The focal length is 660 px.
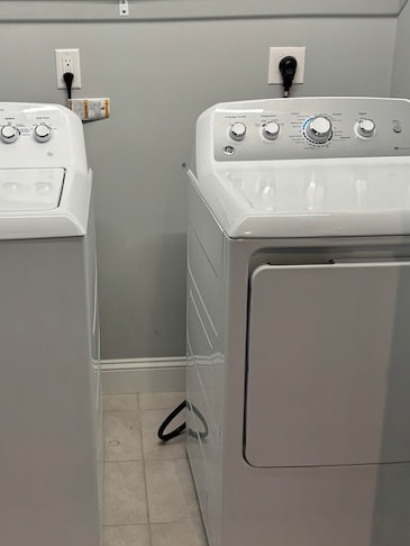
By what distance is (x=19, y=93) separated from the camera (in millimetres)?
2087

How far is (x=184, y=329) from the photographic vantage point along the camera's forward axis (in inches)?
95.9

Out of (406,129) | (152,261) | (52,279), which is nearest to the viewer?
(52,279)

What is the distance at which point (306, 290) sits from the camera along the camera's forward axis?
1350mm

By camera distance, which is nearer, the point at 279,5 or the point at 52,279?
the point at 52,279

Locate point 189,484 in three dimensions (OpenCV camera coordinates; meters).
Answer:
(-0.05, 0.64, 2.01)

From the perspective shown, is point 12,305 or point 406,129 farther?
point 406,129

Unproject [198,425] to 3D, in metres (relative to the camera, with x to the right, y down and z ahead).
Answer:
(-0.02, 0.43, 1.90)

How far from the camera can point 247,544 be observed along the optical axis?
1548 millimetres

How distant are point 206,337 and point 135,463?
25.2 inches

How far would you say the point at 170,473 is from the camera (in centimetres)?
206

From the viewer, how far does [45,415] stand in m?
1.43

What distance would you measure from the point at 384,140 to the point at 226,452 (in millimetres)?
987

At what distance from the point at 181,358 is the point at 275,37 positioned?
1.17 meters

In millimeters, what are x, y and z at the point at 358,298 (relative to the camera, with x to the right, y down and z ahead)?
(312, 51, 1374)

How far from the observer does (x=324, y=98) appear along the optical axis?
190 centimetres

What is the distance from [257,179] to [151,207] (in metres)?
0.73

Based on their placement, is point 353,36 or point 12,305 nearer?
point 12,305

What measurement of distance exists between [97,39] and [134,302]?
0.90 m

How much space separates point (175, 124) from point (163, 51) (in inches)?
9.3

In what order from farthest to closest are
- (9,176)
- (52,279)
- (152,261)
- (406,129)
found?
(152,261), (406,129), (9,176), (52,279)

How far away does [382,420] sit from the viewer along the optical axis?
1472mm

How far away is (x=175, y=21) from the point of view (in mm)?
2092
